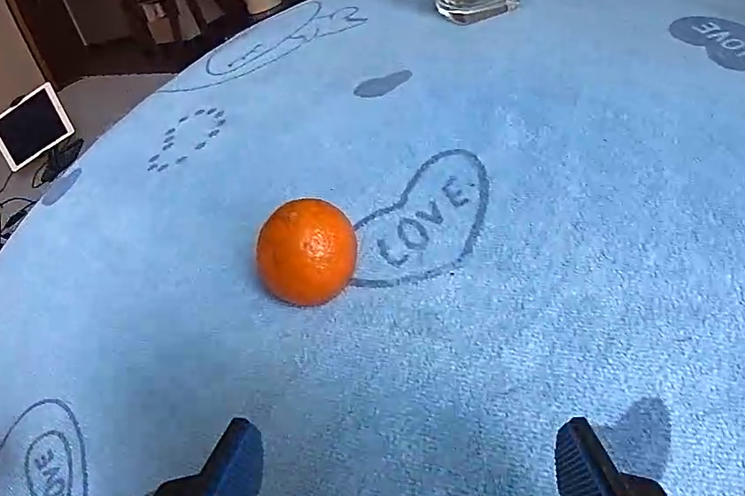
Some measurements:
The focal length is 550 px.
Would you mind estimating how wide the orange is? About 0.039 m.
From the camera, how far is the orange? About 0.190 m.
